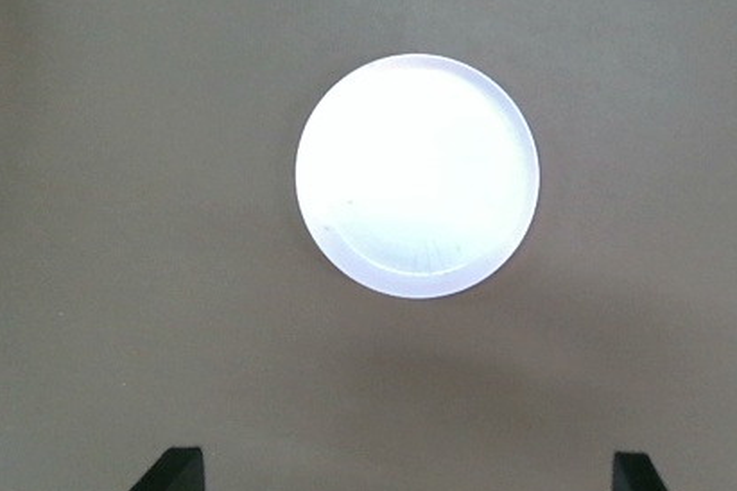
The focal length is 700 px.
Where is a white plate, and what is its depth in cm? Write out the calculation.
Pixel: (416, 160)
Opposite edges: (296, 175), (538, 175)
Span in the image = 538 − 296 = 242 px
Actual span ≈ 18.5 cm
Distance = focal length × actual span ÷ span in the image = 700 × 18.5 ÷ 242 = 53.5 cm
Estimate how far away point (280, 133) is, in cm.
54.4
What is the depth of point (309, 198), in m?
0.538
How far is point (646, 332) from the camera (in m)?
0.542
